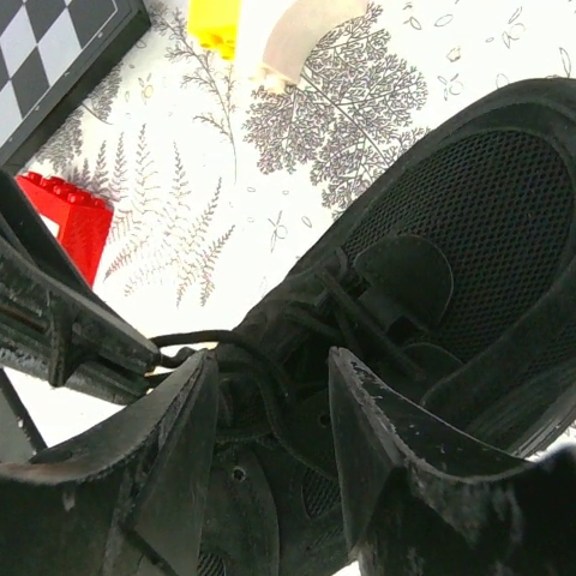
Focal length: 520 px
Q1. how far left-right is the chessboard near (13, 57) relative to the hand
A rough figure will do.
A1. 18 centimeters to the left

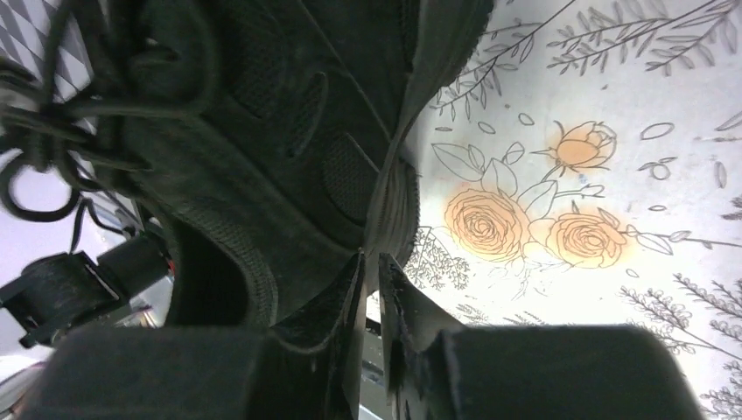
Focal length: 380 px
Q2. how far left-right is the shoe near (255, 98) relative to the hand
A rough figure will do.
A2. 3 centimeters to the left

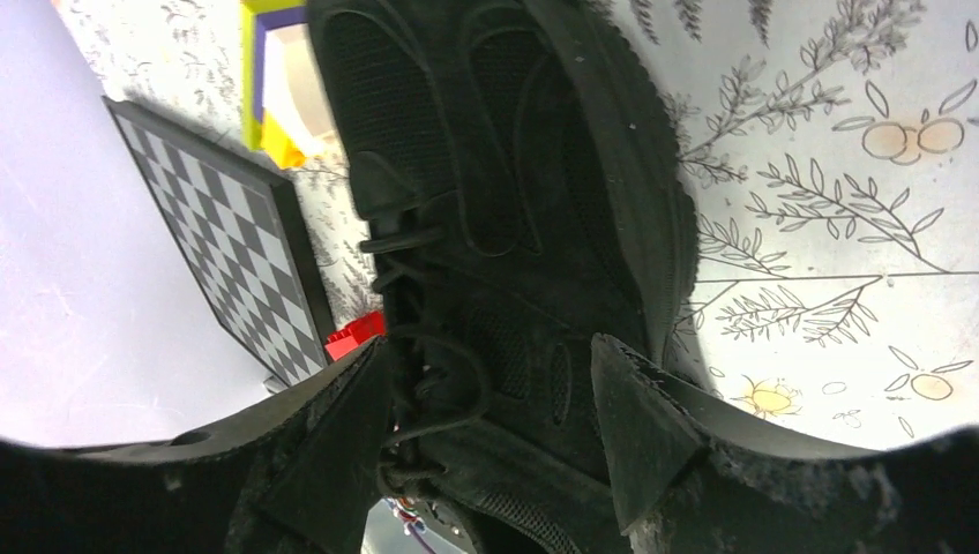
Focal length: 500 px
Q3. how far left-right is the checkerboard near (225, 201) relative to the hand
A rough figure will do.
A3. 22 centimeters to the left

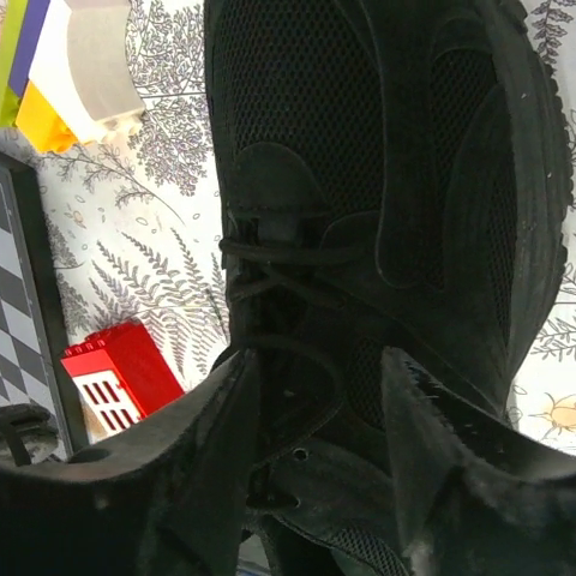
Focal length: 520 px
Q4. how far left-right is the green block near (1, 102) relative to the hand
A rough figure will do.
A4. 16 centimeters to the left

